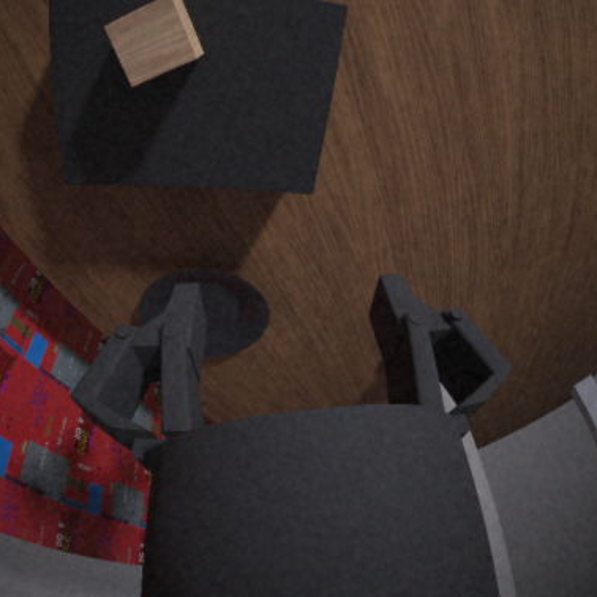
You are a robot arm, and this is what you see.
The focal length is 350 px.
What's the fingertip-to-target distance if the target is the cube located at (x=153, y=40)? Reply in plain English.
Distance from the fingertips to the cube located at (x=153, y=40): 5.6 in.
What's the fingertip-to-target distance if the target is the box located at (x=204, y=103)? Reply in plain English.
Distance from the fingertips to the box located at (x=204, y=103): 5.8 in.
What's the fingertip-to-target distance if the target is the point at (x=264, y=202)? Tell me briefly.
Distance from the fingertips to the point at (x=264, y=202): 8.1 in.
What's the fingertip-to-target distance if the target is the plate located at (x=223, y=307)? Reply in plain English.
Distance from the fingertips to the plate located at (x=223, y=307): 11.1 in.
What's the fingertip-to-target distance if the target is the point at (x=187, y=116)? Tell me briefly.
Distance from the fingertips to the point at (x=187, y=116): 5.8 in.
